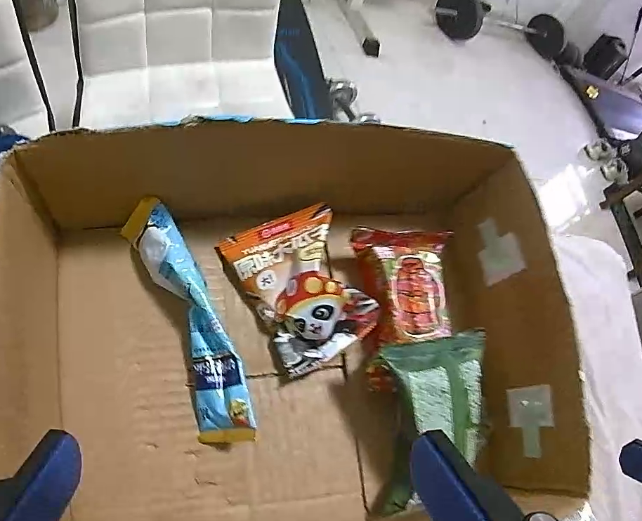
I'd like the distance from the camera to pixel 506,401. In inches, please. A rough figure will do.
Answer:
about 11 inches
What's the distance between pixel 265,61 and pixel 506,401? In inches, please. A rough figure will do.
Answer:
about 31 inches
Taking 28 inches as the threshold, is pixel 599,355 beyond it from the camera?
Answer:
no
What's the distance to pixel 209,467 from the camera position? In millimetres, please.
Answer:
about 241 millimetres
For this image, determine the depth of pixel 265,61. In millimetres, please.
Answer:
about 838 millimetres
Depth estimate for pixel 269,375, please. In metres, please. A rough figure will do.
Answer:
about 0.28 metres
